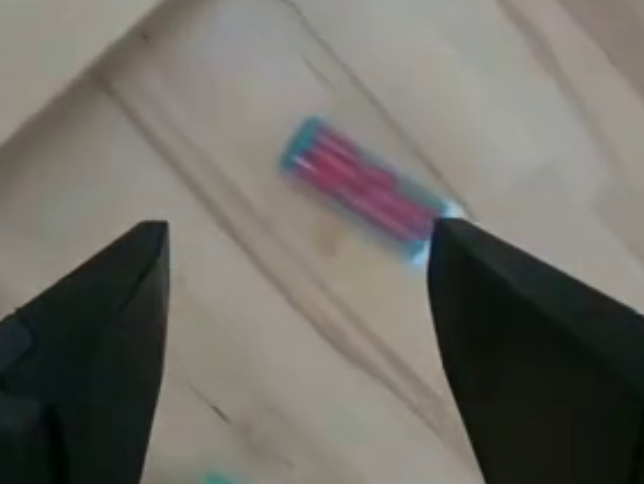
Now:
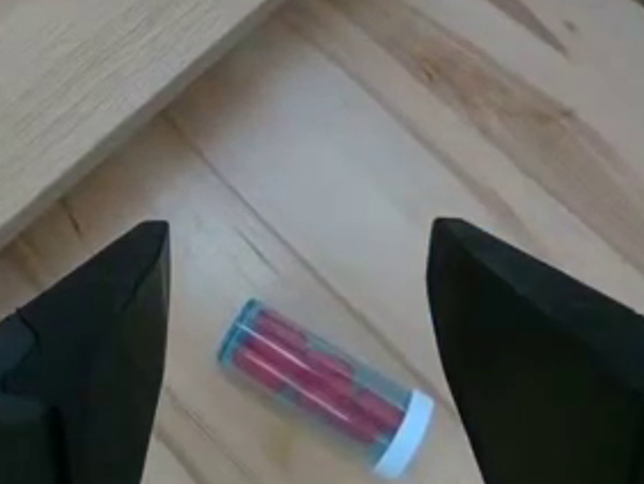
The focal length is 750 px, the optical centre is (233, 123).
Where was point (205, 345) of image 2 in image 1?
[267, 152]
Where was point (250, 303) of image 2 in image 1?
[309, 122]
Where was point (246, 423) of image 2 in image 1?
[297, 218]
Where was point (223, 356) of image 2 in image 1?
[282, 164]
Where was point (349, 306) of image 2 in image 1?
[393, 122]
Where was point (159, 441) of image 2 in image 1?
[222, 231]
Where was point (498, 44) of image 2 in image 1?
out of view
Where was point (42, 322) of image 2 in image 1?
on the gripper
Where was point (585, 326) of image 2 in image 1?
on the gripper
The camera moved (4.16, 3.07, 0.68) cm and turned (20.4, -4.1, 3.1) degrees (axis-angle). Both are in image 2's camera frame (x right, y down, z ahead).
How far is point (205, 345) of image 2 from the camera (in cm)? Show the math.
Same point in image 1: (267, 152)
Lens distortion: small
Corrected for the turn = (267, 152) rotated by (-20.4, 4.1, -3.1) degrees = (336, 433)
Disparity in x = 336 - 205 = 131 px
Pixels from centre = 336 - 233 = 103 px
Depth = (focal length × move right - pixels from centre × move ahead) / disparity = (750 × 4.16 - 103 × 0.68) / 131 = (3120 - 70.04) / 131 = 3049.96 / 131 = 23.3 cm
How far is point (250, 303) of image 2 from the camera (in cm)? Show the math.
Same point in image 1: (309, 122)
Lens distortion: small
Corrected for the turn = (309, 122) rotated by (-20.4, 4.1, -3.1) degrees = (379, 396)
Disparity in x = 379 - 250 = 129 px
Pixels from centre = 379 - 233 = 146 px
Depth = (focal length × move right - pixels from centre × move ahead) / disparity = (750 × 4.16 - 146 × 0.68) / 129 = (3120 - 99.28) / 129 = 3020.72 / 129 = 23.4 cm
